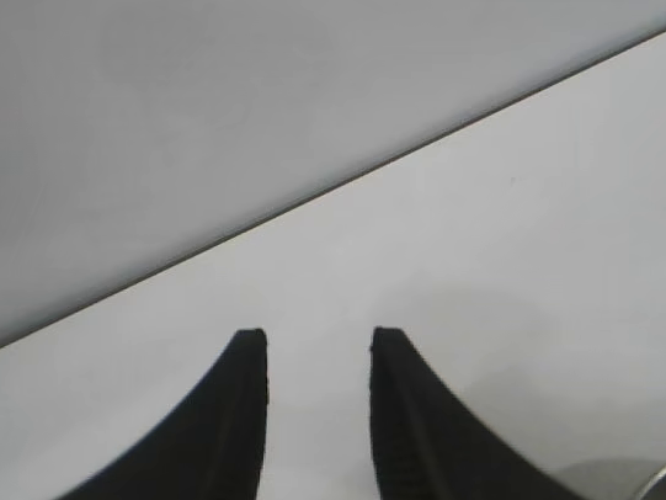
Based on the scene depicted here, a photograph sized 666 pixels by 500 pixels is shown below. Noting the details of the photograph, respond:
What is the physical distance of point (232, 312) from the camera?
339mm

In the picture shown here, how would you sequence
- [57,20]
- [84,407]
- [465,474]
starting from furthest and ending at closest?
[84,407] > [57,20] > [465,474]

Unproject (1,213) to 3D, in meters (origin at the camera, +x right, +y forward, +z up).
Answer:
(-0.145, 0.276, 0.016)

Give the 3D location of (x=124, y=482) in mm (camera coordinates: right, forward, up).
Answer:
(-23, 72, -26)

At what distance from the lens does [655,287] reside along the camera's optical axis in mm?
362

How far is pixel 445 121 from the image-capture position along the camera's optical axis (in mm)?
432

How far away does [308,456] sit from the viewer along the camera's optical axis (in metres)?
0.304

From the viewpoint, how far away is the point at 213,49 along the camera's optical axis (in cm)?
27.4

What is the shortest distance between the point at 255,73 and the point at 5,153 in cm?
11.4

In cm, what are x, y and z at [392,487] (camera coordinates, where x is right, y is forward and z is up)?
(0.9, 10.2, -3.7)

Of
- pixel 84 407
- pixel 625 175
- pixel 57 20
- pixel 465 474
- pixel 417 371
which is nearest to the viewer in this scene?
pixel 465 474

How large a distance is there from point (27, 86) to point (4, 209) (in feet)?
0.214

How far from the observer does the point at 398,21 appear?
0.330 metres

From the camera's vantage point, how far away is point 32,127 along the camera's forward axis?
0.252 metres

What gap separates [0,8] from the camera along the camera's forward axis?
0.210m

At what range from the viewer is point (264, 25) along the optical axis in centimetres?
28.0

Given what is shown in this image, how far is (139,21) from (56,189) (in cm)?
8.8

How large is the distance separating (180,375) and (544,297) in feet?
0.659

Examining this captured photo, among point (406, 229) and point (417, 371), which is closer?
point (417, 371)

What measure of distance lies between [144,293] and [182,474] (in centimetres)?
27.9

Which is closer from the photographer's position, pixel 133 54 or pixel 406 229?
pixel 133 54

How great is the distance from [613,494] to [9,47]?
1.019 ft
